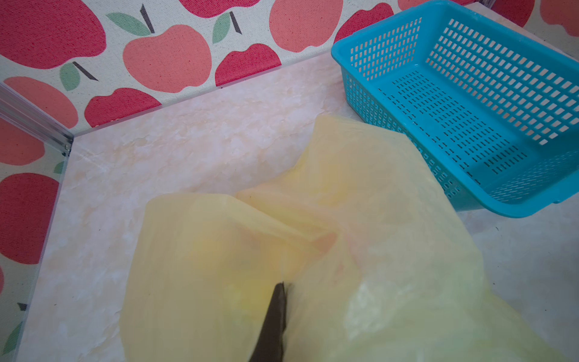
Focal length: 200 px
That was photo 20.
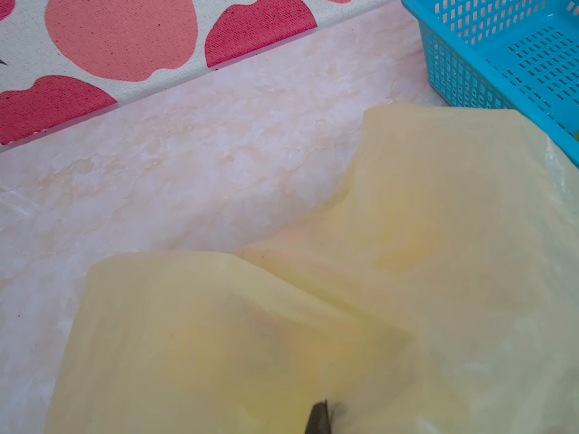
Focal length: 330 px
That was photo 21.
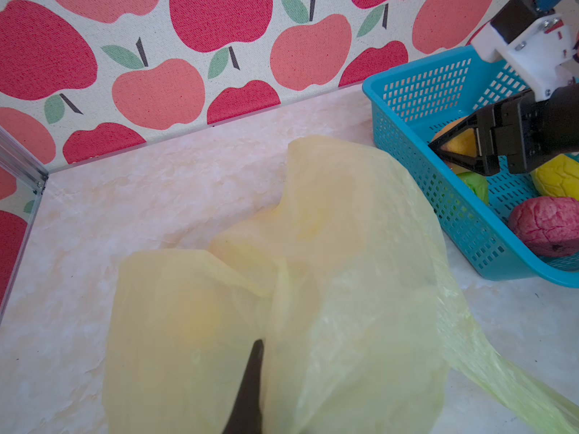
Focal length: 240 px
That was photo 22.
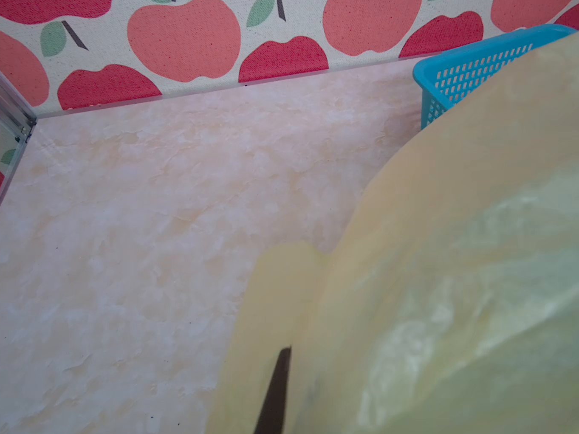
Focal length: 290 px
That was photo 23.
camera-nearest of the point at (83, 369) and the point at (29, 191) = the point at (83, 369)
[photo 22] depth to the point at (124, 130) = 0.52 m
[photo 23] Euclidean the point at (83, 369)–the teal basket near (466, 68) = 0.59 m
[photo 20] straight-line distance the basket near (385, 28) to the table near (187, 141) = 0.45 m
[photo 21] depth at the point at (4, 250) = 0.45 m
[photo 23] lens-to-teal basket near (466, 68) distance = 0.39 m
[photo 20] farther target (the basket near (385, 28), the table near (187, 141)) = the table
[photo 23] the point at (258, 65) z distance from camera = 0.54 m
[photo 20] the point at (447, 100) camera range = 0.41 m
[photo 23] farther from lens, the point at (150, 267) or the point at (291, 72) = the point at (291, 72)
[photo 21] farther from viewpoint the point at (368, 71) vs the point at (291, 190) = the point at (368, 71)
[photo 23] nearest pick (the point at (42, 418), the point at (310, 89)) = the point at (42, 418)
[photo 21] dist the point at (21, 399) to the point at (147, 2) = 0.46 m
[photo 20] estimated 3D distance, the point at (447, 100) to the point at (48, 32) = 0.77 m
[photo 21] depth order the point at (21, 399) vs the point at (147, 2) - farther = the point at (147, 2)
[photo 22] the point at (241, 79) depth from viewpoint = 0.53 m
